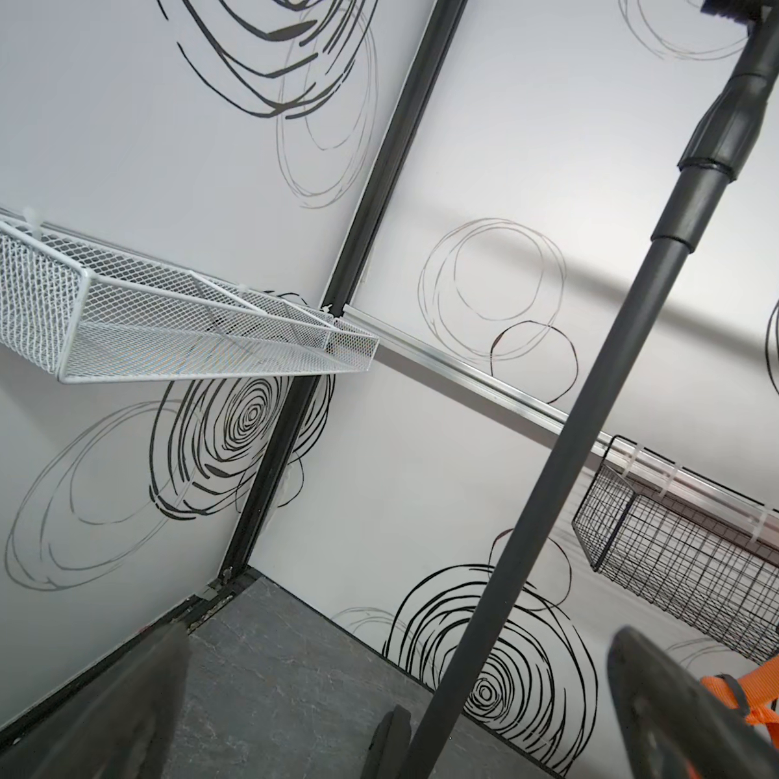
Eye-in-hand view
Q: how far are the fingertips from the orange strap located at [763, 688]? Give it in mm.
313

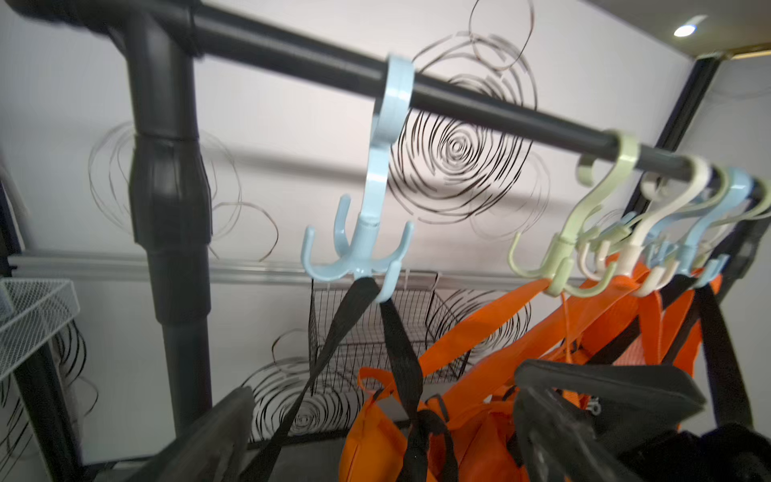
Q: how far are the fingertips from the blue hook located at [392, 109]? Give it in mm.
124

